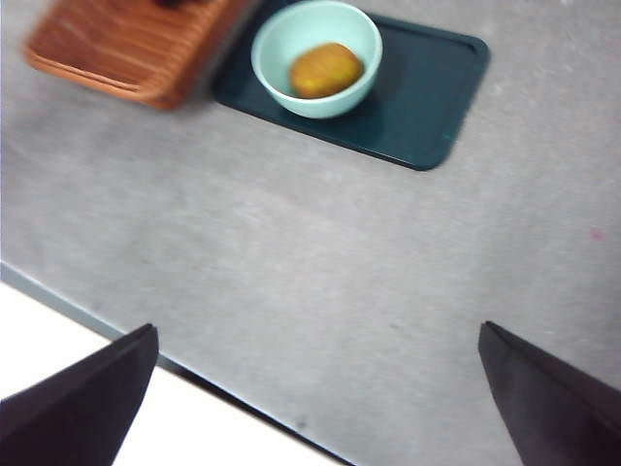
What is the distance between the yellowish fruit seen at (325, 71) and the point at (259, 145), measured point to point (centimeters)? 10.0 centimetres
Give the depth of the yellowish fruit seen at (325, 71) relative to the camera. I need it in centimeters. 41.0 centimetres
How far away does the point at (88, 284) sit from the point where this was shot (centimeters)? 41.9 centimetres
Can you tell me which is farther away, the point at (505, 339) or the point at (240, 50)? the point at (240, 50)
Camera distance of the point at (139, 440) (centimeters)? 36.1 centimetres
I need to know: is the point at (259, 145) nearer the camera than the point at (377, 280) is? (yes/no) no
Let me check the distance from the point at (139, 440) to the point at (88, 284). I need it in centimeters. 15.2 centimetres
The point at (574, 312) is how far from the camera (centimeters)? 35.0 centimetres
